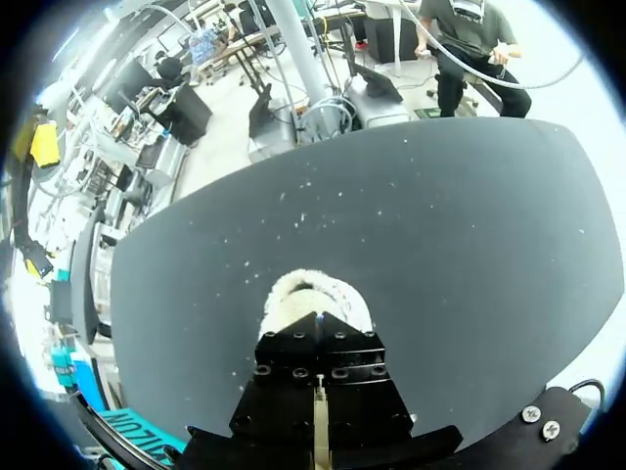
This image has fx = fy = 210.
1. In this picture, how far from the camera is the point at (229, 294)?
20.5 cm
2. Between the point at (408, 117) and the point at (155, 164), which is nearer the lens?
the point at (408, 117)
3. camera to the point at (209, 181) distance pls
137.2 cm
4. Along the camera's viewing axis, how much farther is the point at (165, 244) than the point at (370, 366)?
19.2 cm
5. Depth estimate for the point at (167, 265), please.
24.8 cm
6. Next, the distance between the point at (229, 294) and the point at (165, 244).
16.5 cm
